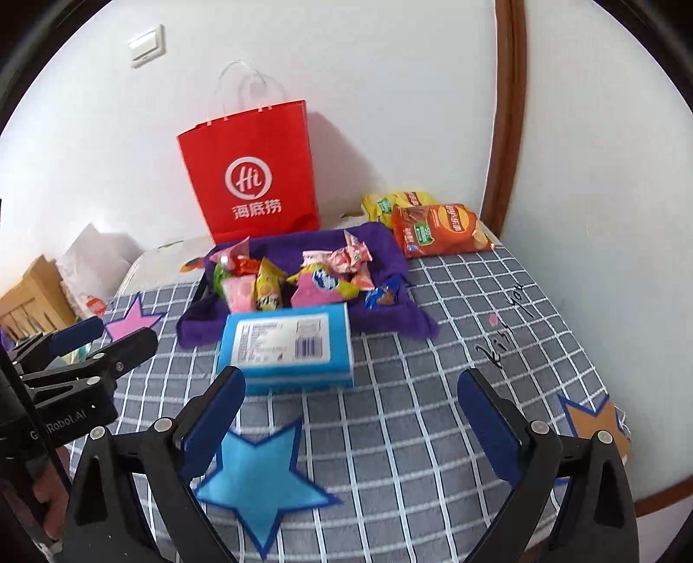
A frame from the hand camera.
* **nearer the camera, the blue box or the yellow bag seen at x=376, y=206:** the blue box
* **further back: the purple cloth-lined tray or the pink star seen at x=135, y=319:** the pink star
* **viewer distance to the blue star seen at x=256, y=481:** 22.0 centimeters
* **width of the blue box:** 10.0 centimeters
